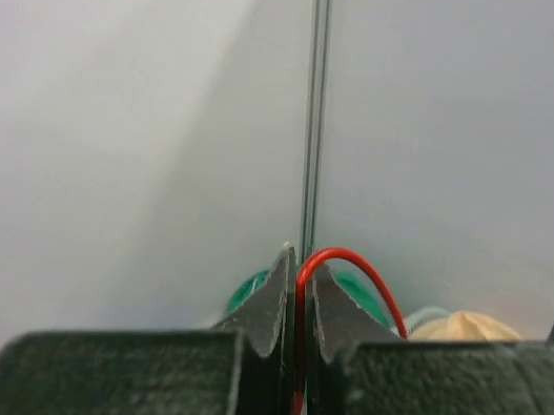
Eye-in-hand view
Prompt: is the surface at column 354, row 180 behind the surface at column 28, row 186 depth-wise
Response: yes

Prompt: Estimate how far from the lens the surface at column 380, row 269 is. I need it in mm. A rough figure will do. Write numbers in words.
Response: nine hundred twenty-four millimetres

Prompt: Camera distance of the surface at column 1, row 4, in mm? A rough figure will do. Write numbers in words.
Response: five hundred eight millimetres

